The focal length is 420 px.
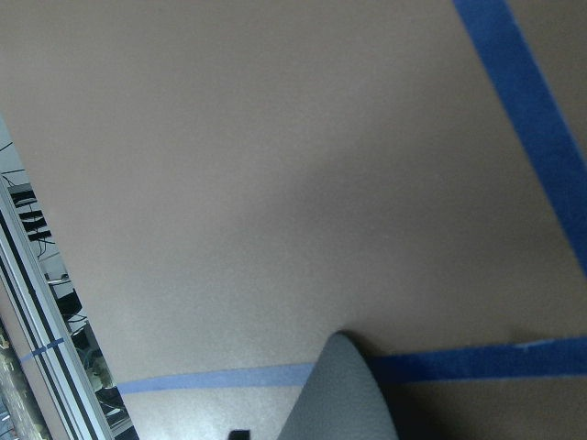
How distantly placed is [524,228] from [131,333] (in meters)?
0.305

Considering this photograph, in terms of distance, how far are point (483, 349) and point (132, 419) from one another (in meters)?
0.373

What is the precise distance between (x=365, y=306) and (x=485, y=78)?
0.283 ft

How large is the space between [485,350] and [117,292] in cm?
28.1

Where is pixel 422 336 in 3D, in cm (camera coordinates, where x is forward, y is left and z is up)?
(14.1, -4.3, -4.0)

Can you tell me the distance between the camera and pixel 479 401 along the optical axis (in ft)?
0.437

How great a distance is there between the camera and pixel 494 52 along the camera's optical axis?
0.103m

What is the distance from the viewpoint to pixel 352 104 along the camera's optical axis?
0.135 meters

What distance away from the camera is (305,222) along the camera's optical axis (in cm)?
16.5

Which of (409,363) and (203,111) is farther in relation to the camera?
(203,111)

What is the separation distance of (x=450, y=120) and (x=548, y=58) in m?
0.026

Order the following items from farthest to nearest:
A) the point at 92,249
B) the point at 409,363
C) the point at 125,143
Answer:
the point at 92,249
the point at 125,143
the point at 409,363

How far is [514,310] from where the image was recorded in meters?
0.117

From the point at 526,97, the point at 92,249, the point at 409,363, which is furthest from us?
the point at 92,249

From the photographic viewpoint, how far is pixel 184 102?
7.79 inches

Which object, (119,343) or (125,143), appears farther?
(119,343)

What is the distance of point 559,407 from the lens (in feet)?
0.380

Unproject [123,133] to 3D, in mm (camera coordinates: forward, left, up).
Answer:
(249, 100, 50)

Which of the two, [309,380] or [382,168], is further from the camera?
[309,380]

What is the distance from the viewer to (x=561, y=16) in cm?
9.2

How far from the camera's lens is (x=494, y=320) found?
12.2 centimetres

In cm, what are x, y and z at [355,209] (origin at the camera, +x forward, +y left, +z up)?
(14.6, -2.1, 0.3)

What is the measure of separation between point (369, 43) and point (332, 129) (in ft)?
0.098
